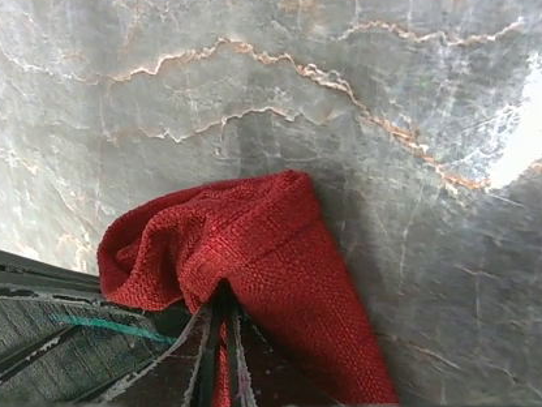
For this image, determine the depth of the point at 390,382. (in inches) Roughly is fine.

approx. 5 inches

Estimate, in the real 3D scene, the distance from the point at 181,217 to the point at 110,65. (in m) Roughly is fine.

approx. 0.08 metres

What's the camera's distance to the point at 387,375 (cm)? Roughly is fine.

approx. 12 centimetres

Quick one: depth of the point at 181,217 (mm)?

approx. 129 millimetres

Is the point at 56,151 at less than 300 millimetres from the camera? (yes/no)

yes

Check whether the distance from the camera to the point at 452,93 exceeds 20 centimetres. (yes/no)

no

